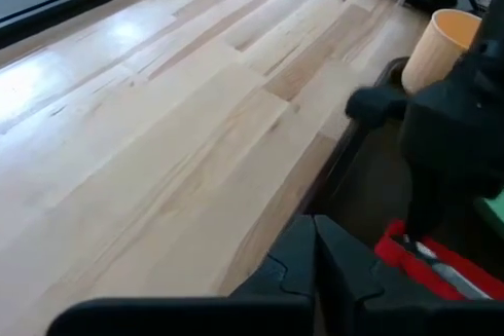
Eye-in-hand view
Align with the cup: left or right? Answer: right
How far does the arm still need to advance before the fingertips are even with the cup, in cm? Answer: 26.7
Is the cup higher or lower than the gripper's aim point in the wrist camera, and by what distance, in cm? Count up as positive. Answer: 6.8
